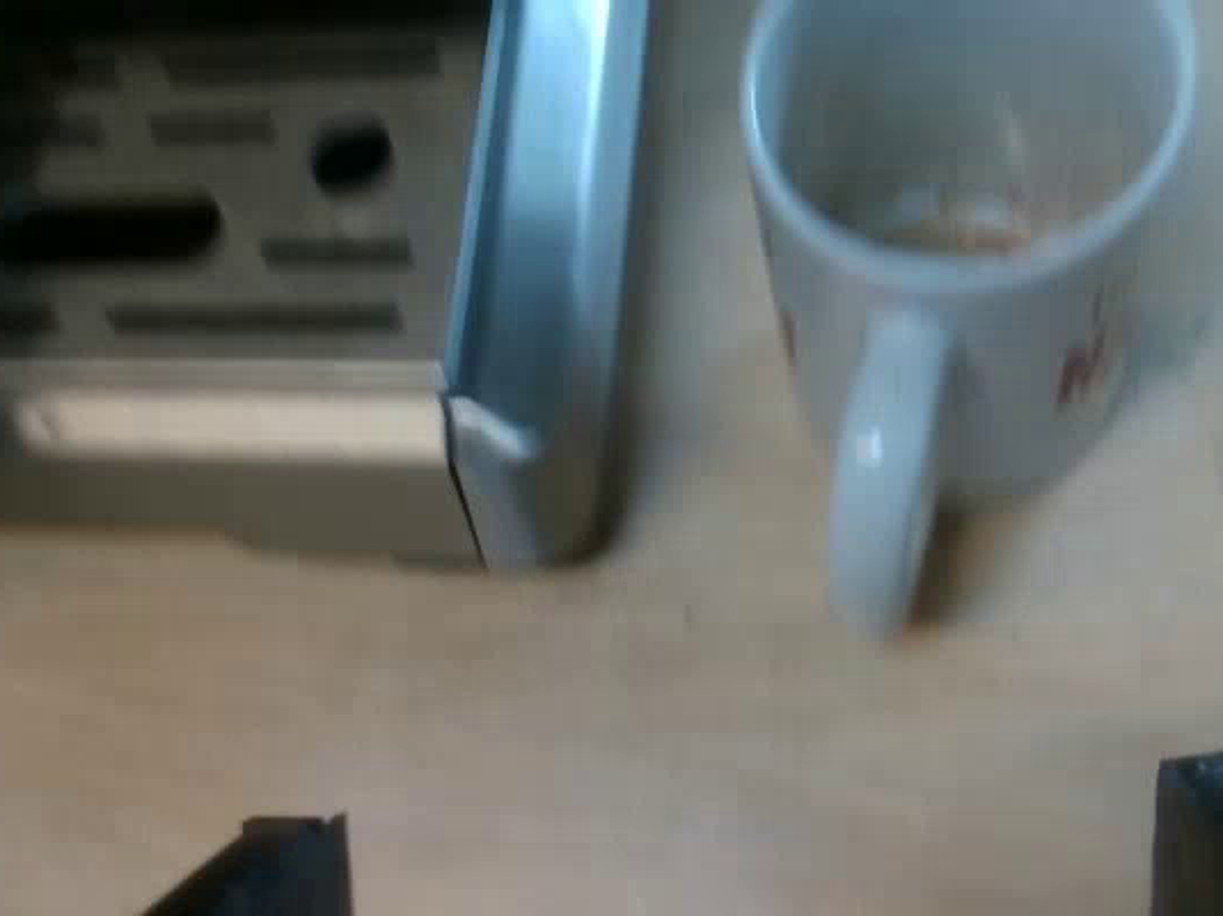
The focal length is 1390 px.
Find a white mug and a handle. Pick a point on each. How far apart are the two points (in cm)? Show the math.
White mug: at (963, 159), depth ≈ 33.1 cm
Handle: at (887, 468), depth ≈ 25.3 cm
Offset in the image plane ≈ 8.3 cm
Depth offset = 33.1 − 25.3 = 7.8 cm
Straight-line distance = √(offset in the image plane² + depth offset²) = √(8.3² + 7.8²) = 11.4 cm
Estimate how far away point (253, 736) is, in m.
0.337
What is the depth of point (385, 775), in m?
0.330
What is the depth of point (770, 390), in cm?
35.2
